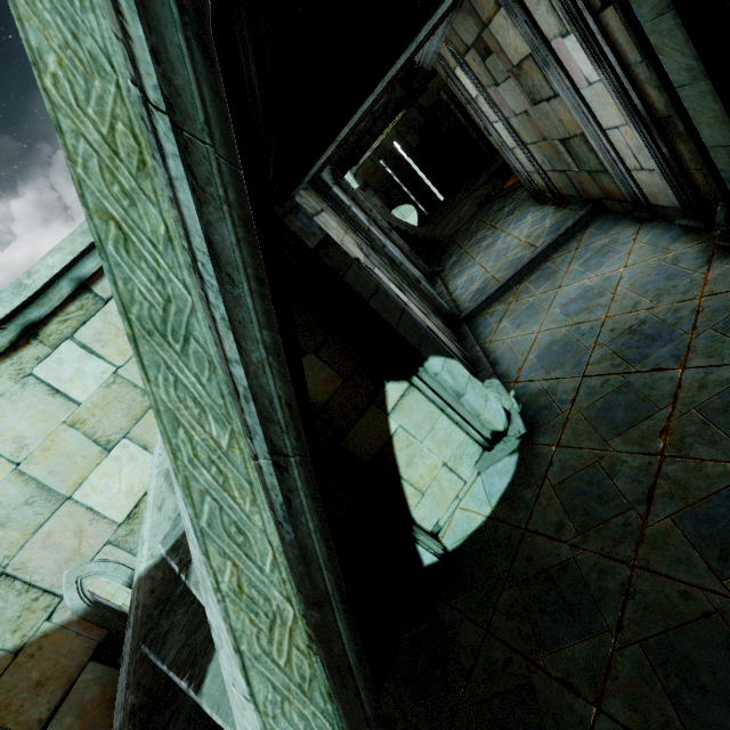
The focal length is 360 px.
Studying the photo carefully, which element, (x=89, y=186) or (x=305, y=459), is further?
(x=305, y=459)

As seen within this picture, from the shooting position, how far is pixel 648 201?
16.2 ft

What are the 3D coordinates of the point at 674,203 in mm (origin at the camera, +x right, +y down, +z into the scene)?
(3835, -1998, 4520)

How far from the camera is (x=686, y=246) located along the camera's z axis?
4.34 metres

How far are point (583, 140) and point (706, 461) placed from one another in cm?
464

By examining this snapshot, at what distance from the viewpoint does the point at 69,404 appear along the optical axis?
2816 millimetres

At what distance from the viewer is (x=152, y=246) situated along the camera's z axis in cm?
79

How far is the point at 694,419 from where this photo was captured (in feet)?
9.98

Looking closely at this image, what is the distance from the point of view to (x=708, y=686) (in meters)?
2.07

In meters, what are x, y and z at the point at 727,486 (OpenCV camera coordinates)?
(2.57, 0.86, 2.59)

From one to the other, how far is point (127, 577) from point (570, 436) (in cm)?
417

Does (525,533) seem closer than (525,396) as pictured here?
Yes

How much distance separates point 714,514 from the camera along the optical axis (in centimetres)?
254

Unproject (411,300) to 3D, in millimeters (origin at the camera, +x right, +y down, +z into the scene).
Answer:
(726, -1012, 5734)

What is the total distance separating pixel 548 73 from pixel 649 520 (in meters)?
5.21

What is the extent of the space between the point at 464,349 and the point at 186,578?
5.51m

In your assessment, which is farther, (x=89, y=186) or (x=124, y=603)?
(x=124, y=603)

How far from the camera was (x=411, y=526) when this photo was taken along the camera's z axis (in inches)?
152

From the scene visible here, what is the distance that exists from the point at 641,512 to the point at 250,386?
3321 mm

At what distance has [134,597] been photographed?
2.47m

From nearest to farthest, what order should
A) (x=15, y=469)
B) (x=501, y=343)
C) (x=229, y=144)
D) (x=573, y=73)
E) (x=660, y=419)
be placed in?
1. (x=229, y=144)
2. (x=15, y=469)
3. (x=660, y=419)
4. (x=573, y=73)
5. (x=501, y=343)

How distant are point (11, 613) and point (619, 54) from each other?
6.69 meters

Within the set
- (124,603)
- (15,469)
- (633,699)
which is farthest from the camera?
(124,603)
